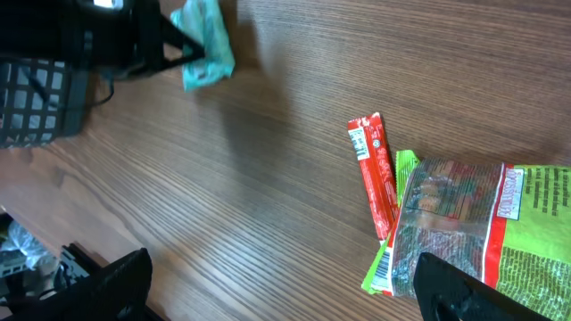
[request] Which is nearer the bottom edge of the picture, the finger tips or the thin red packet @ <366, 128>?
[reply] The finger tips.
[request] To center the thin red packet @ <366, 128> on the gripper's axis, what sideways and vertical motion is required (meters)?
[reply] 0.083 meters right, 0.022 meters down.
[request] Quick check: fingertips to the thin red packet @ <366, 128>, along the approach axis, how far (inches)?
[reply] 8.2 inches.
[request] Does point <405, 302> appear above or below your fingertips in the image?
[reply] Below.
